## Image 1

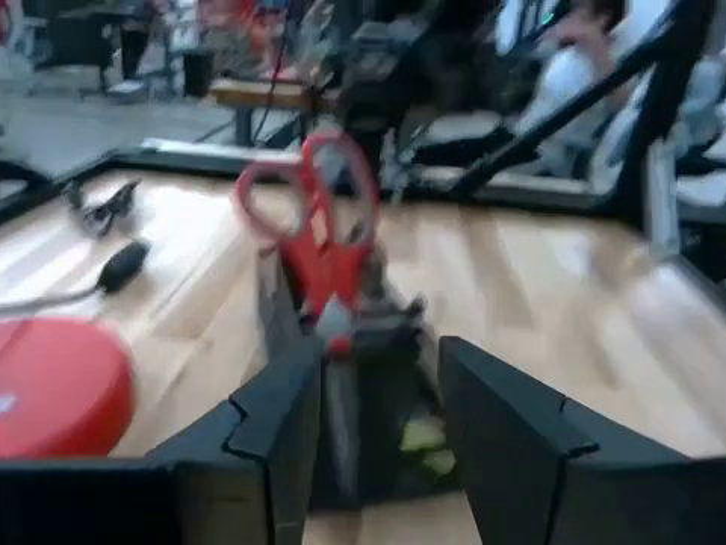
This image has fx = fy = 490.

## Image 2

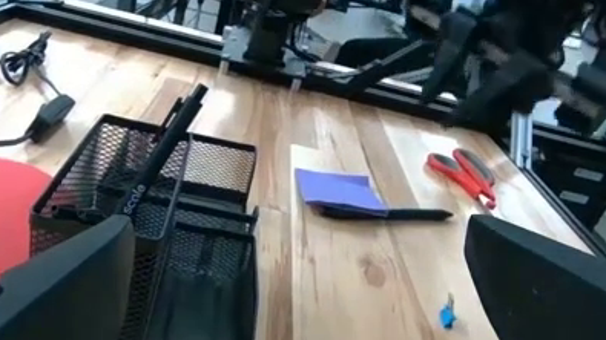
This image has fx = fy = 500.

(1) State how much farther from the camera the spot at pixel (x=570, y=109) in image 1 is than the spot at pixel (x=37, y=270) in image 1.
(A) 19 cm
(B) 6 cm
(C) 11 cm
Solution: A
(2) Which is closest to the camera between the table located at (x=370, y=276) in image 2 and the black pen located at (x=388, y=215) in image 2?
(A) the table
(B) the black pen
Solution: A
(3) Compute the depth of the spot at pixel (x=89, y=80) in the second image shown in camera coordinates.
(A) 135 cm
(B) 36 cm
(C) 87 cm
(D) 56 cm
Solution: D
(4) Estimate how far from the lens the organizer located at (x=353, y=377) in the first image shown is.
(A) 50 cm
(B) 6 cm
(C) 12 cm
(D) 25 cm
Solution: D
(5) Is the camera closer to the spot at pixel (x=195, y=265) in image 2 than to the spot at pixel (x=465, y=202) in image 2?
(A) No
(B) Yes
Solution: B
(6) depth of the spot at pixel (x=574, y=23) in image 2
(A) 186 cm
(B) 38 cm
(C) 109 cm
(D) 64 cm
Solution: B
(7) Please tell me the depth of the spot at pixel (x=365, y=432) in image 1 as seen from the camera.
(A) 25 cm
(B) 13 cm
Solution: A
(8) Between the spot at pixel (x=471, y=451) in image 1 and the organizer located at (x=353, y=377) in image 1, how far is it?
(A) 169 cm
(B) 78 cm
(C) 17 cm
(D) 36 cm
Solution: C
